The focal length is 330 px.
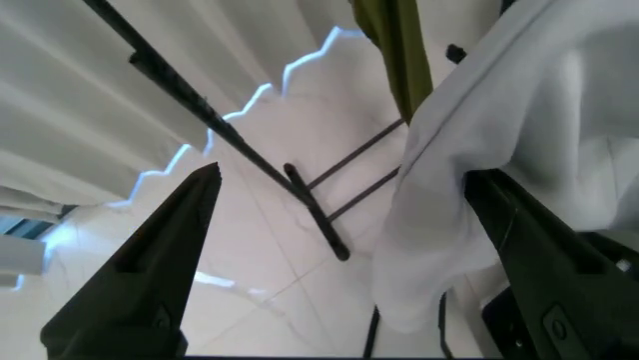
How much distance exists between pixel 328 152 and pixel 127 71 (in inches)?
28.94

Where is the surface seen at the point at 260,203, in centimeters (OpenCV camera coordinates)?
(-21.2, 7.9, 120.9)

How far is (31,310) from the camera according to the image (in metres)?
1.36

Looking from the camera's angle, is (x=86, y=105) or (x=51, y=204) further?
(x=51, y=204)

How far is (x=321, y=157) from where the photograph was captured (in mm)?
1199

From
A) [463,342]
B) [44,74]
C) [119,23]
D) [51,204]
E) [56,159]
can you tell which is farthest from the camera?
[51,204]

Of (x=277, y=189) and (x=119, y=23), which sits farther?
(x=277, y=189)

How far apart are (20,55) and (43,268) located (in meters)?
0.99

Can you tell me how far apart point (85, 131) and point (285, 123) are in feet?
2.37

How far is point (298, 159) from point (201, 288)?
0.58 meters

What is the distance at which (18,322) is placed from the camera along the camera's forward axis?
4.445 feet

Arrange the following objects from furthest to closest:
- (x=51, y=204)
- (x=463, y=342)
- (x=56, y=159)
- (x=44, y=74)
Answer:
1. (x=51, y=204)
2. (x=56, y=159)
3. (x=44, y=74)
4. (x=463, y=342)

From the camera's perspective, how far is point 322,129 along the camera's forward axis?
1.24m

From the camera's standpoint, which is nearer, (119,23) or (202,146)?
(119,23)

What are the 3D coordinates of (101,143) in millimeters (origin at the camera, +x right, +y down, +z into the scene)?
(-813, -146, 1207)

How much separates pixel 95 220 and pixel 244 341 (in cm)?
93.6

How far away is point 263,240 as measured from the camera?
45.07 inches

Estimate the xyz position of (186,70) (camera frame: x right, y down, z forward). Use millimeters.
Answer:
(-475, -406, 1167)

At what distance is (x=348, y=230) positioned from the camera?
105.9cm

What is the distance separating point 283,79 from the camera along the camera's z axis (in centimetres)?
138.3

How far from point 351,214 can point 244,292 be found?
0.45m

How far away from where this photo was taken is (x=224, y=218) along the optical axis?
123.3 centimetres

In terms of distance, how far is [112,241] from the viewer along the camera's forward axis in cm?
136.7
